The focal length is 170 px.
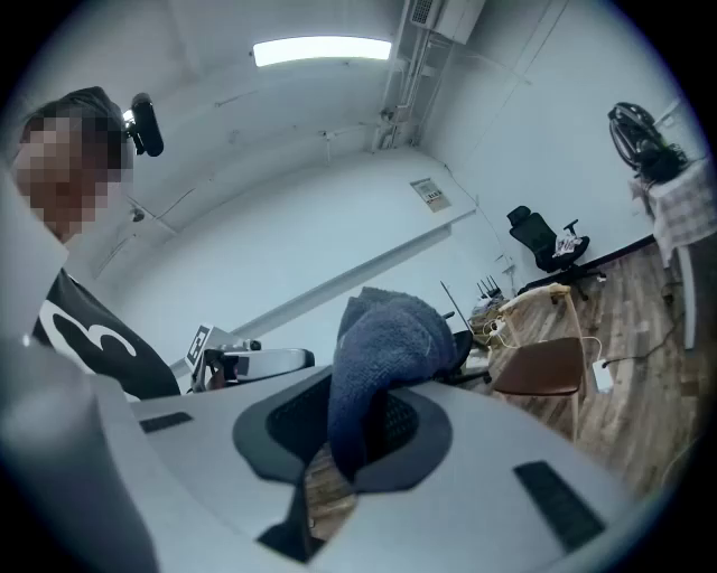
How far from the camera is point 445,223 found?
6.399ft

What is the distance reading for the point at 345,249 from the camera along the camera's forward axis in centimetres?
173.4

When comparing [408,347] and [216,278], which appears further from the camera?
[216,278]

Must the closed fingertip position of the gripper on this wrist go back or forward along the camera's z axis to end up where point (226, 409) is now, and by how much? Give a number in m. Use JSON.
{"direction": "back", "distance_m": 0.056}

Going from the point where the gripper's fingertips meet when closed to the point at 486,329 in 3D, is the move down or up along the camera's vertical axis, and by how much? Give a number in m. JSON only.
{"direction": "down", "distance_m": 0.403}

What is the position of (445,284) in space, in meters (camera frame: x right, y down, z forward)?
(1.170, -0.036, 1.889)

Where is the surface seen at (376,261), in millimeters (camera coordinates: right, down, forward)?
(313, -292, 1840)

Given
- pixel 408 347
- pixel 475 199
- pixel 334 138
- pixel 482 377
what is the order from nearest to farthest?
pixel 408 347 → pixel 482 377 → pixel 334 138 → pixel 475 199

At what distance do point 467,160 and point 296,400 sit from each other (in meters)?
3.147

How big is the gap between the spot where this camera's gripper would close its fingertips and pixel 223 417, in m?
0.073

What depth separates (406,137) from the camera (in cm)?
216.4

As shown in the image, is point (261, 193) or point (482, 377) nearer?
point (482, 377)

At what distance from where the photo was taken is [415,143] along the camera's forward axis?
2.340m

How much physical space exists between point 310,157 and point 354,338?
254.1 cm

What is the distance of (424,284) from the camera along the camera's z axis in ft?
6.111

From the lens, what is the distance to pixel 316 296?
5.698 feet

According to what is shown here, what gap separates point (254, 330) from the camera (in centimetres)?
159.3

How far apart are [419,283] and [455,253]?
73.8 centimetres

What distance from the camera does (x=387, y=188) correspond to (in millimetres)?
2010

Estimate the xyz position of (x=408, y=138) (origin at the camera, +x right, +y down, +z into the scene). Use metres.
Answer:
(0.999, -2.501, 2.204)

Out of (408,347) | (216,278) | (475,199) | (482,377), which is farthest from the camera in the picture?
(475,199)

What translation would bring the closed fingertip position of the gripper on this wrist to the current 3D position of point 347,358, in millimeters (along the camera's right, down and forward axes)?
(7, -15, -21)

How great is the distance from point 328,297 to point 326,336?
39.9 cm

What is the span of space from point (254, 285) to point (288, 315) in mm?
448

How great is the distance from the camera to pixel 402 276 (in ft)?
6.114

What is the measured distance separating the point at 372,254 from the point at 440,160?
2214 mm

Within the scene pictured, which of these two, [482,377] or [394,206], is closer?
[482,377]
